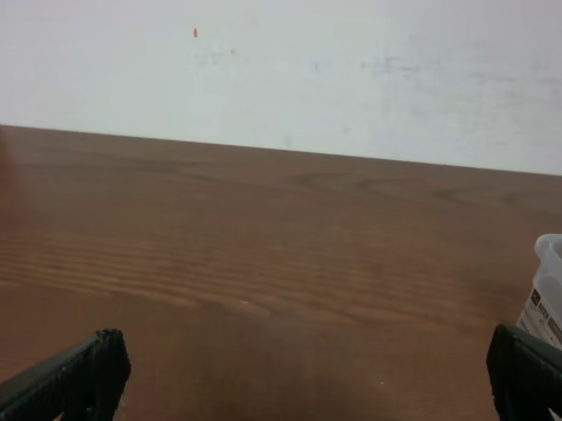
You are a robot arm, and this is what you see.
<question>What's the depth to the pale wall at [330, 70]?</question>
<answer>54.1 centimetres</answer>
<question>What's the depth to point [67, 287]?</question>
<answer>34.4 centimetres</answer>
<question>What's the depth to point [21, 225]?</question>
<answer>42.1 centimetres</answer>
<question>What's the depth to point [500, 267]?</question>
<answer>38.4 centimetres</answer>
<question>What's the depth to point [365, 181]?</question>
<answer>53.8 centimetres</answer>
